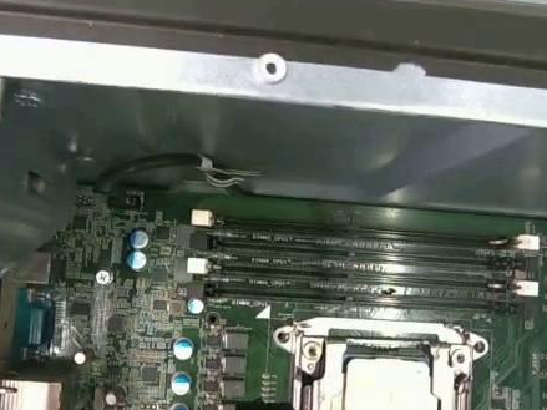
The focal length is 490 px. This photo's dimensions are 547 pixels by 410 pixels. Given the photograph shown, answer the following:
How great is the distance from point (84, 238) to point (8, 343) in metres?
0.054

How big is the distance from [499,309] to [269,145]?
0.149m

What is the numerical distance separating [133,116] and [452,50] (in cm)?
8.3

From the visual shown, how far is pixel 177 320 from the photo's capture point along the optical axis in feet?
0.718

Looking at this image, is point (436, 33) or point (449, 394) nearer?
point (436, 33)

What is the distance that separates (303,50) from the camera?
8.2 cm

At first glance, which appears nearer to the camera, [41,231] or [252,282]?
[41,231]

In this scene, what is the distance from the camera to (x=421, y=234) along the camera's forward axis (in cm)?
24.1

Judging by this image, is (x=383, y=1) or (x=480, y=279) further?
(x=480, y=279)

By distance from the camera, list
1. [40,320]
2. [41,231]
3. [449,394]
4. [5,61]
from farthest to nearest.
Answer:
1. [449,394]
2. [40,320]
3. [41,231]
4. [5,61]

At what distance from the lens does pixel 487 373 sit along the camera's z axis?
23.9cm

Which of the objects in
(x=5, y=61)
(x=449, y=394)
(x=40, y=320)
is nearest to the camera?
(x=5, y=61)

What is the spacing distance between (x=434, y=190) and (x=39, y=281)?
0.528 ft

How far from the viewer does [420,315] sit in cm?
23.6

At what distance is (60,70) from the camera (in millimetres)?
76

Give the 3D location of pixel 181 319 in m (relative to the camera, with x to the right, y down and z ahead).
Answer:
(-0.042, 0.052, 0.219)

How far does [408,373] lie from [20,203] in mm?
178

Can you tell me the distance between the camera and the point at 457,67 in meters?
0.086

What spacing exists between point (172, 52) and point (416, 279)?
0.189 meters

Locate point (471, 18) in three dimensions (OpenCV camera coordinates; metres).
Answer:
(0.033, -0.031, 0.087)

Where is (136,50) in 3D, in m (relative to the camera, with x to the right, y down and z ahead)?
(-0.022, -0.024, 0.078)

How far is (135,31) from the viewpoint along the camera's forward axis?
0.078 metres

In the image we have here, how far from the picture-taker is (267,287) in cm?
22.7
